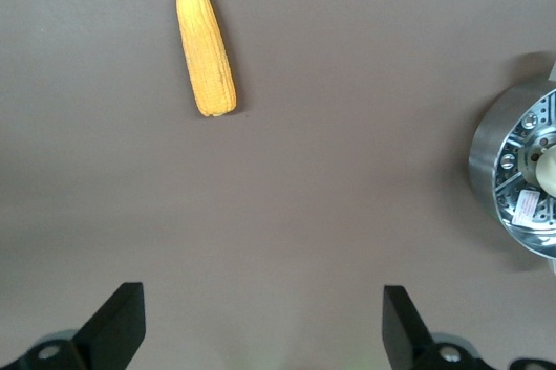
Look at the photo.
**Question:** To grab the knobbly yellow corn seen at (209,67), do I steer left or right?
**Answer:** Compared with the jaws, the knobbly yellow corn seen at (209,67) is off to the left.

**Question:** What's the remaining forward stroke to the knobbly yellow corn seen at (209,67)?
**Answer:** Only counting the approach direction, the knobbly yellow corn seen at (209,67) is forward of the fingertip plane by 34.7 cm.

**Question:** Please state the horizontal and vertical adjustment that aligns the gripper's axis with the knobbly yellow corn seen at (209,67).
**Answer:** To line the gripper up with the knobbly yellow corn seen at (209,67) in its own frame, it should move 8.9 cm to the left and 11.8 cm up.

